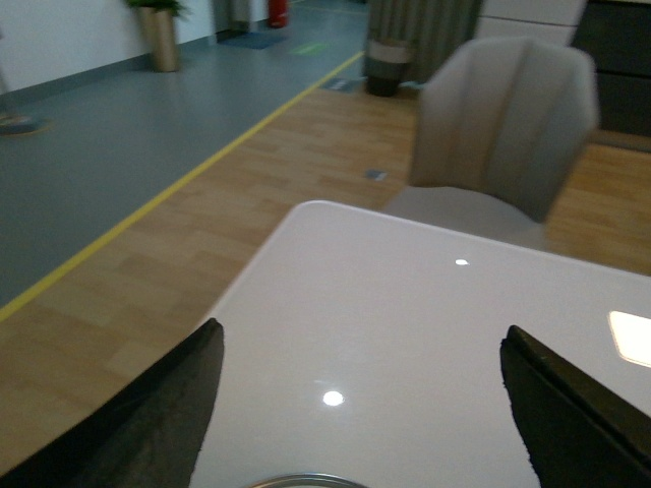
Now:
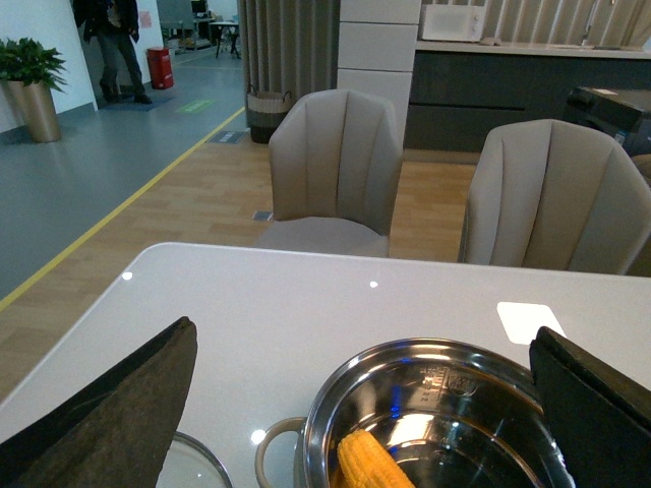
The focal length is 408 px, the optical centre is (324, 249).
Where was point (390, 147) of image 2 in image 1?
[576, 116]
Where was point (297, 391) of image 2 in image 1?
hidden
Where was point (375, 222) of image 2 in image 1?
[532, 205]
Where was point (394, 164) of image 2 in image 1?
[578, 137]
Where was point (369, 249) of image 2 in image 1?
[521, 236]
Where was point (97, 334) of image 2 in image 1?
[257, 307]
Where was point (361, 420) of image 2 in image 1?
out of view
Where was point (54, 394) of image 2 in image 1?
hidden
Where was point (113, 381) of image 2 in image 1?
on the gripper
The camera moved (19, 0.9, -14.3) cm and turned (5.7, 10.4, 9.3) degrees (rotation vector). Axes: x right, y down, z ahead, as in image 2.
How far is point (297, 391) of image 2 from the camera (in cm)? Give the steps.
Same point in image 1: hidden, so can't triangulate
Depth ≈ 51.9 cm
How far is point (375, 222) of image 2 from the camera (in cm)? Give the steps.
Same point in image 1: (532, 205)
Lens distortion: small
With the camera's turn undone = (532, 205) rotated by (-5.7, -10.4, -9.3) degrees = (439, 223)
Disparity in x = 439 − 375 = 64 px
Pixels from centre = 439 − 324 = 115 px
Depth = (focal length × move right − pixels from centre × move ahead) ÷ disparity = (408 × 19 − 115 × (-14.3)) ÷ 64 = (7752 − (-1644.5)) ÷ 64 = 9396.5 ÷ 64 = 146.8 cm
